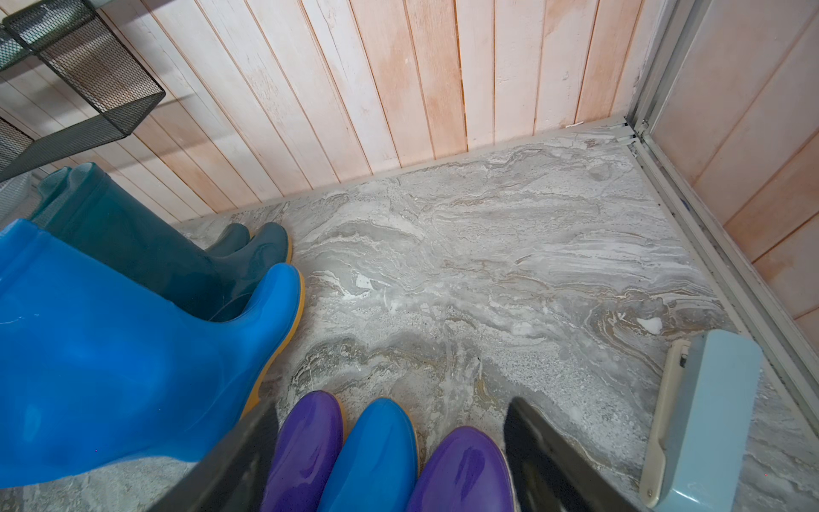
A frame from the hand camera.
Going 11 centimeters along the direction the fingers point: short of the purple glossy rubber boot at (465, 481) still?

No

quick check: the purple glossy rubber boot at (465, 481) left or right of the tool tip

Right

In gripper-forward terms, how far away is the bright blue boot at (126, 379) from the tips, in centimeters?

10.5 centimeters

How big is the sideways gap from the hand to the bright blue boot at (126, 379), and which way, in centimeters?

Left 22.4 centimeters

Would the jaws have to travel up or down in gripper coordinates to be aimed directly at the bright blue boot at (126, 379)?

Down

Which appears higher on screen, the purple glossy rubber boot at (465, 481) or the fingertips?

The fingertips

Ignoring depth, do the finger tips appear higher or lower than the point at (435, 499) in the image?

Higher

